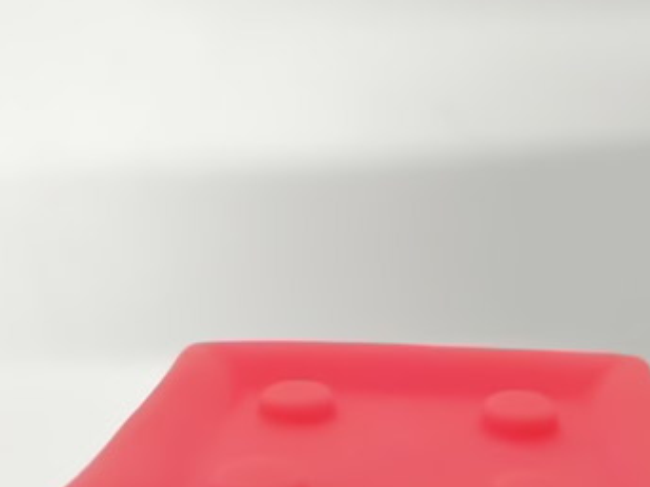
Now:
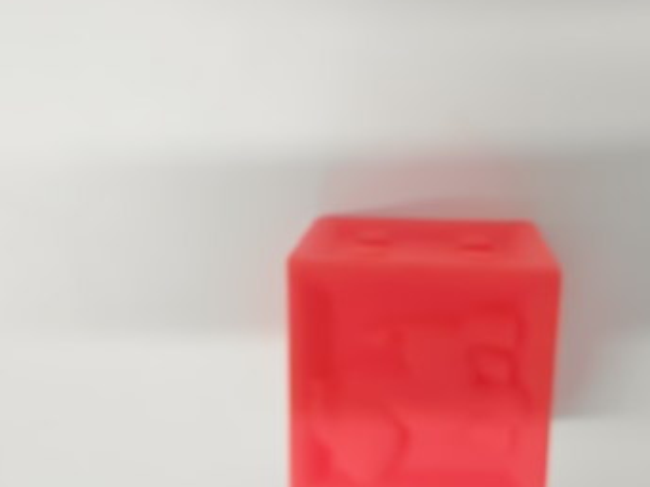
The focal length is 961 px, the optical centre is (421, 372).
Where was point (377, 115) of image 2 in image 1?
[355, 108]
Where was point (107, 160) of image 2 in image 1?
[64, 162]
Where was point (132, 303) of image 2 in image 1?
[95, 316]
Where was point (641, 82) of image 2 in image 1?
[642, 68]
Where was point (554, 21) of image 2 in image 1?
[545, 3]
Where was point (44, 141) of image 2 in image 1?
out of view
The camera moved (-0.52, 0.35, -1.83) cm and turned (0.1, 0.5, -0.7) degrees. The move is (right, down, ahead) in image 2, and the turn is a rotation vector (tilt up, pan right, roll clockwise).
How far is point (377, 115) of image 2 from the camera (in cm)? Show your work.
In image 1: (355, 108)
Lens distortion: small
Corrected for the turn = (355, 108) rotated by (-0.1, -0.5, 0.7) degrees = (350, 109)
Shift in x = 350 − 377 = -27 px
Pixels from centre = 350 − 421 = -71 px
Depth = (focal length × move right − pixels from centre × move ahead) / shift = (961 × (-0.52) − (-71) × (-1.83)) / (-27) = (-499.72 − 129.93) / (-27) = -629.65 / (-27) = 23.3 cm
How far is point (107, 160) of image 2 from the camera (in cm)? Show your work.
In image 1: (64, 162)
Lens distortion: small
Corrected for the turn = (64, 162) rotated by (-0.1, -0.5, 0.7) degrees = (57, 159)
Shift in x = 57 − 107 = -50 px
Pixels from centre = 57 − 421 = -364 px
Depth = (focal length × move right − pixels from centre × move ahead) / shift = (961 × (-0.52) − (-364) × (-1.83)) / (-50) = (-499.72 − 666.12) / (-50) = -1165.84 / (-50) = 23.3 cm
